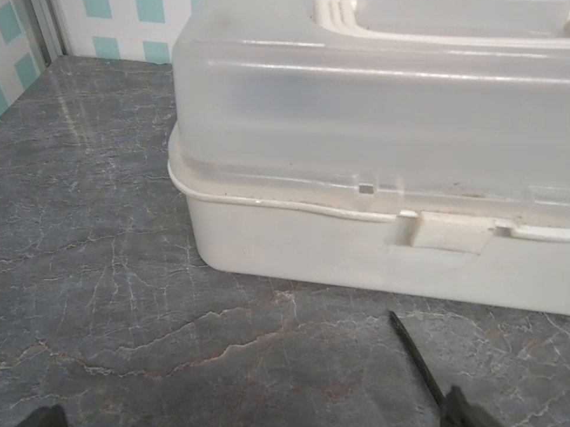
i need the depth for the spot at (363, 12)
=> 19.1 cm
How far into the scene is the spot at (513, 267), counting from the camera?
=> 20.2 cm
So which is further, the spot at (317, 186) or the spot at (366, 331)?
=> the spot at (366, 331)
